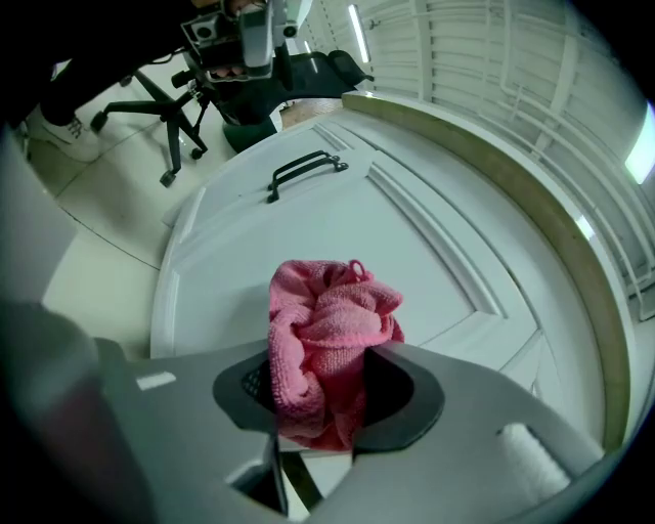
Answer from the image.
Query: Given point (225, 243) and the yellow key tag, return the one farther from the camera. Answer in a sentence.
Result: This photo doesn't show any yellow key tag.
Query: How far is point (417, 125) beyond point (446, 229) as seen from the camera? Answer in a sentence.
Result: That's about 80 millimetres.
Query: At which pixel can you see the cloth, and how far away, in millimetres?
Result: (329, 337), 73 millimetres
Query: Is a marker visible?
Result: No.
Query: Estimate the distance that separates point (412, 159) and point (355, 205). Tell me briefly.
Result: 120 millimetres
